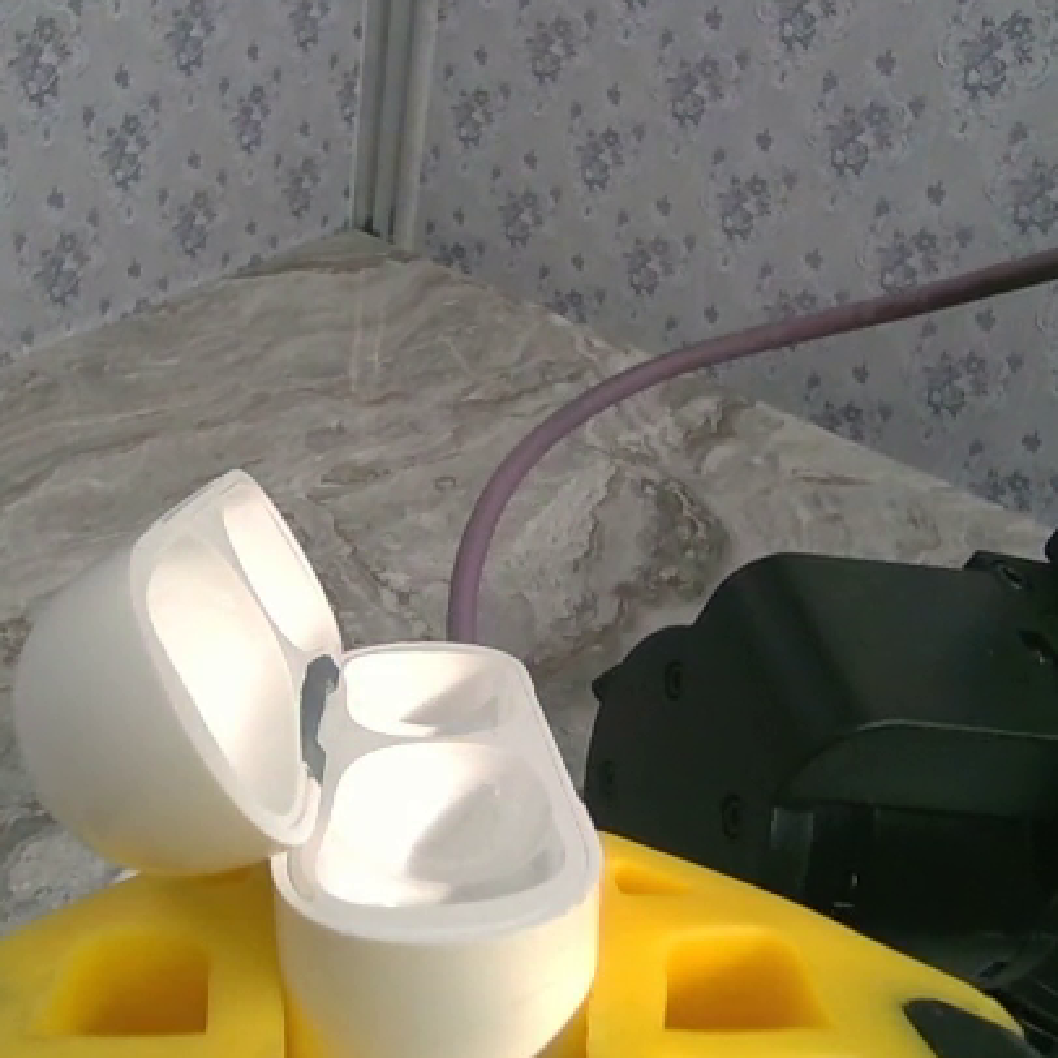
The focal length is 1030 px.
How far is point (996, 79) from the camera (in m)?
0.59
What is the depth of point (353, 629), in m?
0.48
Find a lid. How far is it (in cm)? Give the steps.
Location: (178, 671)
Opposite edges: (99, 564), (287, 845)
Apparent span = √((287 − 99)² + (845 − 564)²) = 338 px
True span ≈ 2.0 cm
Distance from the camera = focal length × true span / apparent span = 1030 × 2.0 / 338 = 6.1 cm
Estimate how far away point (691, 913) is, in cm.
7.2
